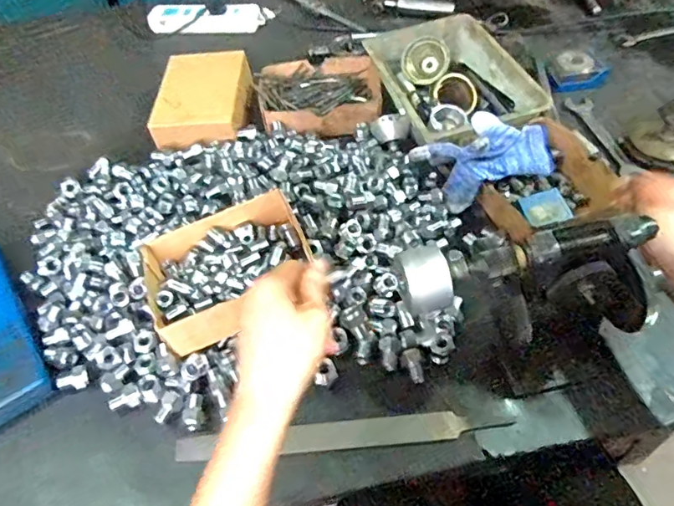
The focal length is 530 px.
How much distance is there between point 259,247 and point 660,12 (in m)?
0.82

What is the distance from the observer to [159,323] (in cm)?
48.1

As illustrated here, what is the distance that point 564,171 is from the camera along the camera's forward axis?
0.66m

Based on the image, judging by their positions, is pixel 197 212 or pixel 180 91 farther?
pixel 180 91

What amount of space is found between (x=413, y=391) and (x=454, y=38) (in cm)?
57.6

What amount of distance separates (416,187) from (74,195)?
0.44 meters

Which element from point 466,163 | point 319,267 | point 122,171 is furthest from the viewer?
point 122,171

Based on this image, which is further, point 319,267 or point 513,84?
point 513,84

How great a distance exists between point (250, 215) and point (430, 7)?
1.954 ft

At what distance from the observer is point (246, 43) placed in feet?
3.06

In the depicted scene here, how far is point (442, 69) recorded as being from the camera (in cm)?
76.6

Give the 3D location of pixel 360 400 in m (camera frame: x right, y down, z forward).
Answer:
(0.022, 0.139, 0.508)

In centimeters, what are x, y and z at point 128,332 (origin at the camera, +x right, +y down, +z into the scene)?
(-20.6, 7.8, 51.8)

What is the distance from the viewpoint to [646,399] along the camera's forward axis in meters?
0.50

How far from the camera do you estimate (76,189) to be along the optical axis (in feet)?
2.21

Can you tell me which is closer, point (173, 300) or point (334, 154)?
point (173, 300)

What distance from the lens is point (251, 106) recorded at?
0.76 metres

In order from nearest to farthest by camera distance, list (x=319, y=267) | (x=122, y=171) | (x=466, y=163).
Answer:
(x=319, y=267), (x=466, y=163), (x=122, y=171)

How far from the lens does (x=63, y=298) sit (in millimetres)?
574

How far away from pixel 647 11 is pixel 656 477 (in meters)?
0.86

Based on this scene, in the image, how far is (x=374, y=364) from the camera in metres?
0.51

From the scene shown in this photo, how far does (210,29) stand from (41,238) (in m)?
0.52

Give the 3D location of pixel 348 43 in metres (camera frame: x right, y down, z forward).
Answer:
(0.018, -0.347, 0.851)
